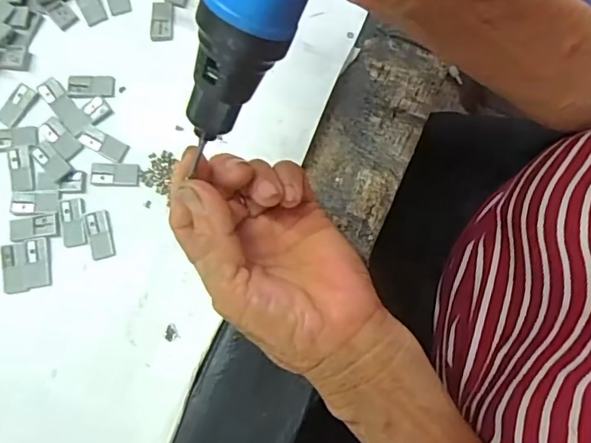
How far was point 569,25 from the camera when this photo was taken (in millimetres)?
223

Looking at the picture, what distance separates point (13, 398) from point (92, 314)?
0.200ft

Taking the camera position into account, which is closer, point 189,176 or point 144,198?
point 189,176

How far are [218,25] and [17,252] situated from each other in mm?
201

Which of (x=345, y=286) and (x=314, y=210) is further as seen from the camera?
(x=314, y=210)

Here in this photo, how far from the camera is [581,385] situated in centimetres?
21.3

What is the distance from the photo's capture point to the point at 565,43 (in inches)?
9.00

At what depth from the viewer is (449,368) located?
30.6cm

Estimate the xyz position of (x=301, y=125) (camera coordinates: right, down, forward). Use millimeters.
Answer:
(3, -58, 303)

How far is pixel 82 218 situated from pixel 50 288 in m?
0.044

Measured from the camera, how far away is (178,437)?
25.2cm

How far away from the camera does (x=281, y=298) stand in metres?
0.216

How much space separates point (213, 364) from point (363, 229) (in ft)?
0.374

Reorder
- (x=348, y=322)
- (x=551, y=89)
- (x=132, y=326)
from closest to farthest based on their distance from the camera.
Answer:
(x=348, y=322)
(x=551, y=89)
(x=132, y=326)

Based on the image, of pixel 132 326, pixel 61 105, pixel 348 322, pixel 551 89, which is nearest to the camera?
pixel 348 322

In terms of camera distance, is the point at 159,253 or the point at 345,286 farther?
the point at 159,253

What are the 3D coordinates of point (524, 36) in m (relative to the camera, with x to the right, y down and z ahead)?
(0.096, -0.078, 0.218)

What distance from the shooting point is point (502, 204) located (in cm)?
29.9

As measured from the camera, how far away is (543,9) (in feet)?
0.690

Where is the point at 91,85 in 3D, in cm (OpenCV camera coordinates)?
(-12.7, -8.5, 31.2)

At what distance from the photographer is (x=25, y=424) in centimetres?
26.7

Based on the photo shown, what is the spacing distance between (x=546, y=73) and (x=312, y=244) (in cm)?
13.4

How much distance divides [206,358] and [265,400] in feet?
0.124
